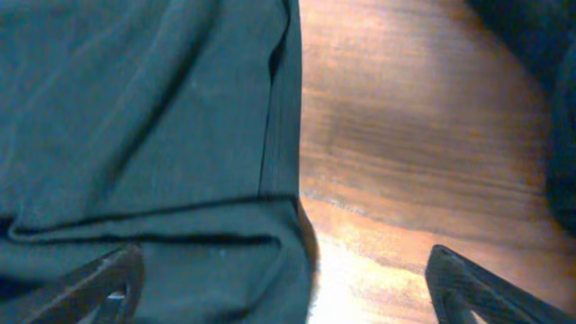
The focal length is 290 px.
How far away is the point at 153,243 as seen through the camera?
20.7 cm

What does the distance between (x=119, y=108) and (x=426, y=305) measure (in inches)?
10.19

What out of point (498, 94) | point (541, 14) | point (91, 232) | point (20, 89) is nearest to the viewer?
point (541, 14)

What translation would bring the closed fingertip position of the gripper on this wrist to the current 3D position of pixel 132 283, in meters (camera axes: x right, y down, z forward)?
(-0.047, 0.003, -0.006)

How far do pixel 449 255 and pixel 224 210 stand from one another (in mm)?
151

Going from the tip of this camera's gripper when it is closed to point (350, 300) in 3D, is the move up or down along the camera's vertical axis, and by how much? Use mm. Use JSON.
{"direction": "down", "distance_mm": 54}

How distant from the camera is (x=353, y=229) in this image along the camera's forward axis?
0.632 feet

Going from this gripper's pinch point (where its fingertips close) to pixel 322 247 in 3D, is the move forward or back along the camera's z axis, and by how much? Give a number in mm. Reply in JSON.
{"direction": "forward", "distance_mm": 99}

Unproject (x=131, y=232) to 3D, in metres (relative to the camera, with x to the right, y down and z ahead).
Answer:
(-0.111, 0.052, 0.210)

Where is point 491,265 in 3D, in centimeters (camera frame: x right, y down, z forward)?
(12.7, 6.4, 17.7)

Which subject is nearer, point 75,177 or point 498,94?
point 498,94

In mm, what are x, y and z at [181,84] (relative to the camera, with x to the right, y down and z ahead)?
(-80, -59, 225)

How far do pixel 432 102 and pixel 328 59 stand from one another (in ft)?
0.257

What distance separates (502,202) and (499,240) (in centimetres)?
2.4

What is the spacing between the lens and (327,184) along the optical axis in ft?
0.655

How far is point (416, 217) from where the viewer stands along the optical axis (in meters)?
0.188

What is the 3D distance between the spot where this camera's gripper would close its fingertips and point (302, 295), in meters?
0.109

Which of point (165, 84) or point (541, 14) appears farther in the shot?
point (165, 84)

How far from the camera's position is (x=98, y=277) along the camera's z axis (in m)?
0.073

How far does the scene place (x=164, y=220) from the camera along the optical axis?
0.685 ft

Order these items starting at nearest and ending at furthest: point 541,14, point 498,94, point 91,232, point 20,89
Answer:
1. point 541,14
2. point 498,94
3. point 91,232
4. point 20,89

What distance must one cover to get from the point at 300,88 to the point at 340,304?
149 millimetres

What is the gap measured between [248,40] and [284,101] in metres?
0.057

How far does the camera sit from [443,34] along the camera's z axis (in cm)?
20.4

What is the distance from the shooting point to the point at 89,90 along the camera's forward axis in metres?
0.235

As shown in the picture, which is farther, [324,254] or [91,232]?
[91,232]

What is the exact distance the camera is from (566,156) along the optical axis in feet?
0.543
